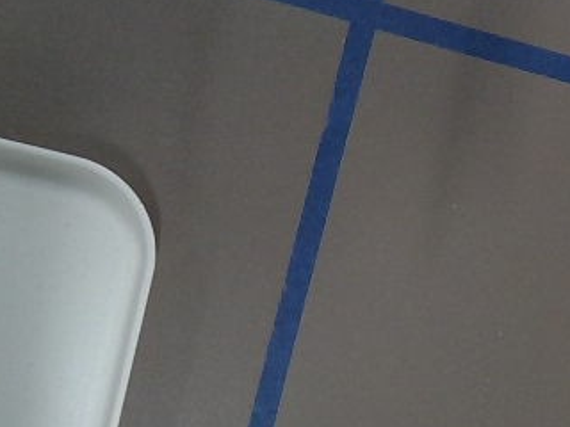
[request] what is distance of the surface at (129, 381) to the camera
Use mm.
[reply] 309 millimetres
[request] Give me the direct distance from the surface at (6, 289) to the surface at (483, 47). Use mm.
[reply] 201 millimetres
[request] More than 700 millimetres between the camera and the surface at (504, 166)?
[reply] No
[request] Give me the depth of the surface at (166, 281). Use mm.
[reply] 311 millimetres
[request] distance from camera to the surface at (483, 47) (mm)?
[reply] 321 millimetres
